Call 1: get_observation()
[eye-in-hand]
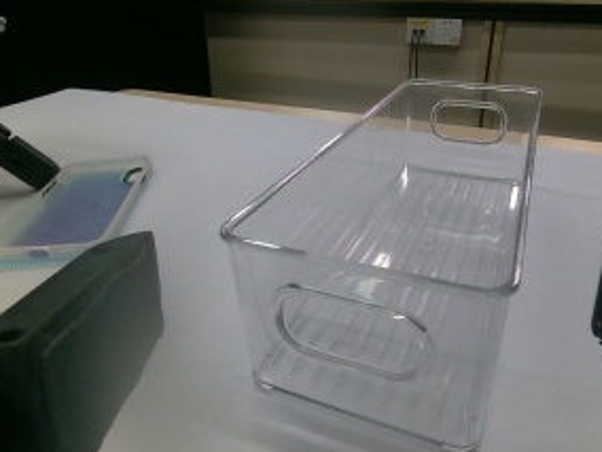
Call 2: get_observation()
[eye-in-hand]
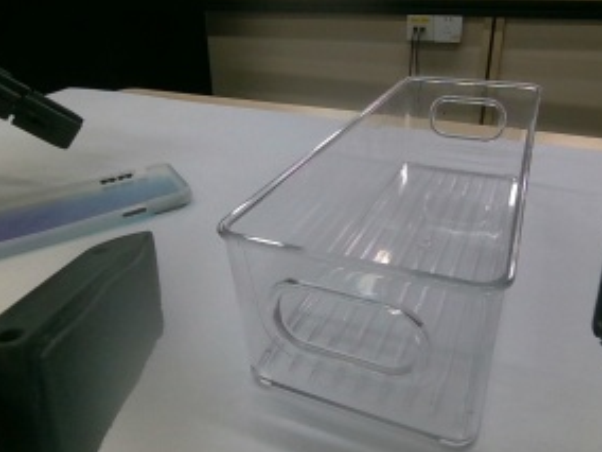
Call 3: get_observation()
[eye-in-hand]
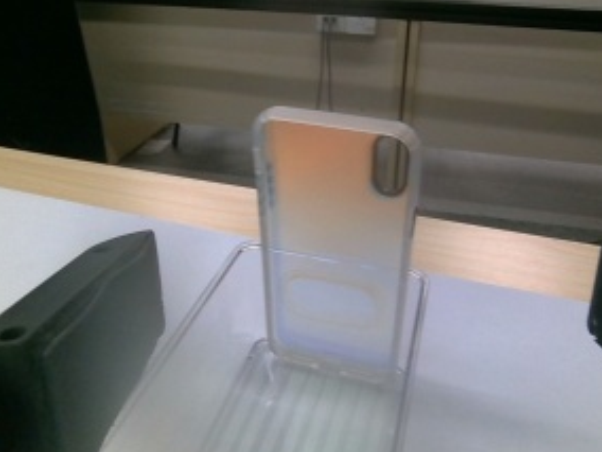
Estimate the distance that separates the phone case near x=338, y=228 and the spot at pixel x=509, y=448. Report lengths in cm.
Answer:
about 13.8 cm
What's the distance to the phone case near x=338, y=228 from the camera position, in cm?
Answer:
about 21.7 cm
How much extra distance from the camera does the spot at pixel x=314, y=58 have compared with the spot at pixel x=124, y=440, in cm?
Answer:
about 114.6 cm
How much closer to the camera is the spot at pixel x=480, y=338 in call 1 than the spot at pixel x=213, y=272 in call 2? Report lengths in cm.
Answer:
13.8 cm
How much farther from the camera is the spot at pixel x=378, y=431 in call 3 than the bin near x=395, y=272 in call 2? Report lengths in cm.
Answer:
9.5 cm
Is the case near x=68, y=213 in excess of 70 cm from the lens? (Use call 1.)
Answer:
no
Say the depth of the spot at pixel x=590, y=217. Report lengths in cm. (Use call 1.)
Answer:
about 30.0 cm
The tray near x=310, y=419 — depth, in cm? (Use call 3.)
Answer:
about 23.9 cm
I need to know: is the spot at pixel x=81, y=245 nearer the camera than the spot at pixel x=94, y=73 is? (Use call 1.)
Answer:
yes
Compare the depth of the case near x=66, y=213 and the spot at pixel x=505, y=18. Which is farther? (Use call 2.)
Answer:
the spot at pixel x=505, y=18
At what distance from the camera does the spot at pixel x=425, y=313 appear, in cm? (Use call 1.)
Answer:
about 13.7 cm
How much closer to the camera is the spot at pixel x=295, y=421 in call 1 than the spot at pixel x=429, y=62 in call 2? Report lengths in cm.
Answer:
128.4 cm
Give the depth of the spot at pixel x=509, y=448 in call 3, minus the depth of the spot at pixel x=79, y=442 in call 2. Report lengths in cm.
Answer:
15.4 cm
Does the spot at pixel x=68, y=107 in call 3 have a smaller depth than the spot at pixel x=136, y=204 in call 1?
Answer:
no
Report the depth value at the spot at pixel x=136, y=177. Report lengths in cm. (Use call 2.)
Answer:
about 38.6 cm
